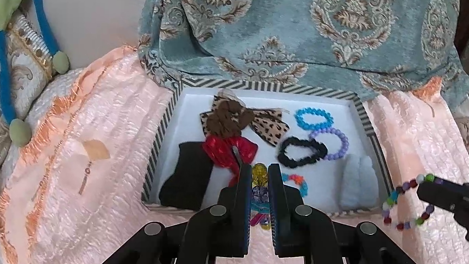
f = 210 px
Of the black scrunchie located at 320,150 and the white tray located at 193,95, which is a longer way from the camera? the white tray
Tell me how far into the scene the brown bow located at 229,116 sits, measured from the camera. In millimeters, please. 302 mm
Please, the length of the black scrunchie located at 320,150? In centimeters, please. 7 cm
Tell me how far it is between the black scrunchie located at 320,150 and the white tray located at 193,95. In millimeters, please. 237 mm
